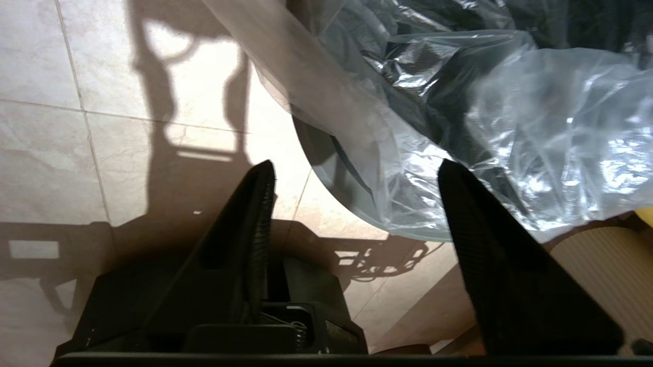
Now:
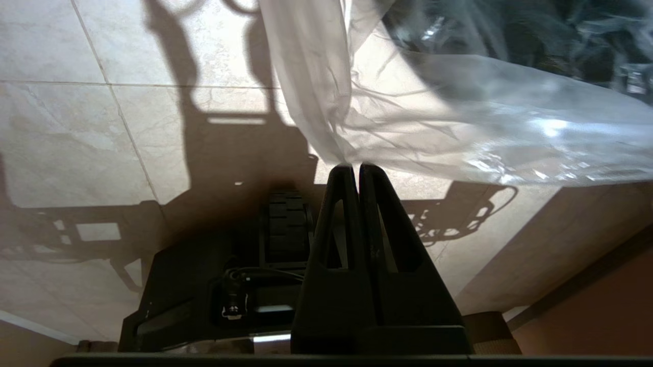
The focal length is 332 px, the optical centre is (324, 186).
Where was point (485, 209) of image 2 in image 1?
[421, 251]
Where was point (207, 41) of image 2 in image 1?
[190, 86]
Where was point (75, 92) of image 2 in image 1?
[46, 113]
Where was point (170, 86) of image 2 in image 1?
[146, 120]
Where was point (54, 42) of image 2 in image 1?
[36, 68]
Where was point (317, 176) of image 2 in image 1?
[274, 212]
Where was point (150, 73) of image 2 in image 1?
[128, 107]
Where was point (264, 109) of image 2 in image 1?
[233, 149]
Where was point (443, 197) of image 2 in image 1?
[385, 238]
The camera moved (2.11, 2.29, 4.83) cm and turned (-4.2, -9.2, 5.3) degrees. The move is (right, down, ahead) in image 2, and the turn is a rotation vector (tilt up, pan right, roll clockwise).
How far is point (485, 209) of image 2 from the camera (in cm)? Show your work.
In image 1: (421, 251)
Lens distortion: small
Without the rotation = (421, 251) rotated by (4.2, 9.2, -5.3) degrees = (486, 217)
Shift in y = 217 - 209 = 8 px, too small to triangulate
Depth ~ 70.4 cm
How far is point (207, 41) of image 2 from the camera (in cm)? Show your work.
In image 1: (190, 86)
Lens distortion: small
Without the rotation = (190, 86) rotated by (4.2, 9.2, -5.3) degrees = (237, 75)
Shift in y = 75 - 41 = 34 px
Pixels from centre = 75 - 186 = -111 px
Depth = (focal length * move down - pixels from centre * move ahead) / shift = (332 * 2.29 - (-111) * 4.83) / 34 = (760.28 - (-536.13)) / 34 = 1296.41 / 34 = 38.1 cm
